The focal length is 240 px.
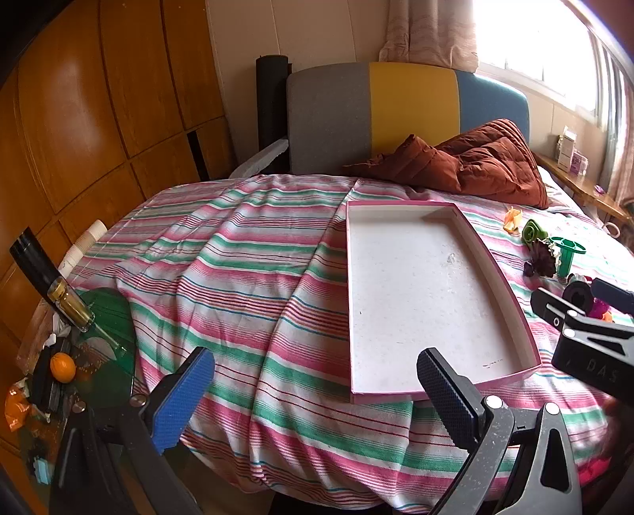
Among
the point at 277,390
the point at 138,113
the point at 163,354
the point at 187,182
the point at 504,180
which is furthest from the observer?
the point at 187,182

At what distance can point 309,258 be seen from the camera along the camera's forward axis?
0.333m

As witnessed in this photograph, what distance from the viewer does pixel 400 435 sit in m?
0.159

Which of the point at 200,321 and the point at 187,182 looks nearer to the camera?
the point at 200,321

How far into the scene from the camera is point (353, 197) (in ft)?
1.435

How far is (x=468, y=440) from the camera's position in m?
0.055

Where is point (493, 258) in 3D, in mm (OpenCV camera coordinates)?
(222, -23, 244)

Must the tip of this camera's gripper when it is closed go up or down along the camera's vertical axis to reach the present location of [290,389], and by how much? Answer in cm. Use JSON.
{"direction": "down", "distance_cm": 6.6}

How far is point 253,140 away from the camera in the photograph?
124.9cm

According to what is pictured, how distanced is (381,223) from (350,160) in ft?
2.371

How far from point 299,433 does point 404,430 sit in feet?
0.284

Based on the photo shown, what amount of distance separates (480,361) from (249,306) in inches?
10.29

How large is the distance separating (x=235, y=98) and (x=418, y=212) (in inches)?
52.96

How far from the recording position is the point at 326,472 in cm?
14.6

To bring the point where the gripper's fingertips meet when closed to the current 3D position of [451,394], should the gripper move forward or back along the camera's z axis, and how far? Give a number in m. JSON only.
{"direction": "back", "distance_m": 0.058}

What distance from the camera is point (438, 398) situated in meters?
0.081

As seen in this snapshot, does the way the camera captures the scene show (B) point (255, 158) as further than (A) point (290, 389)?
Yes

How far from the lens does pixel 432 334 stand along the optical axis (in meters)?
0.221

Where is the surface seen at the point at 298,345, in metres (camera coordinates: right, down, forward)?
(-0.016, 0.068, 0.236)

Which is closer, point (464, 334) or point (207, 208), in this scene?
point (464, 334)

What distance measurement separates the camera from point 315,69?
2.550 feet

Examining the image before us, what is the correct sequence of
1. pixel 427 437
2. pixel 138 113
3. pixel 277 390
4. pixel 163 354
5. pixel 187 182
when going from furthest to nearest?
pixel 187 182
pixel 138 113
pixel 163 354
pixel 277 390
pixel 427 437

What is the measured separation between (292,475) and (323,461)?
0.102 feet

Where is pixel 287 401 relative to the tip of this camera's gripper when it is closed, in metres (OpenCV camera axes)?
(-0.023, 0.073, 0.062)

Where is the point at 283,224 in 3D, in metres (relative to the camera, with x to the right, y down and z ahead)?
(-0.054, -0.091, 0.408)

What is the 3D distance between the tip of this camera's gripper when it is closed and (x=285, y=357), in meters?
0.108

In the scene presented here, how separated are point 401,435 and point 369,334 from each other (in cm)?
10.6
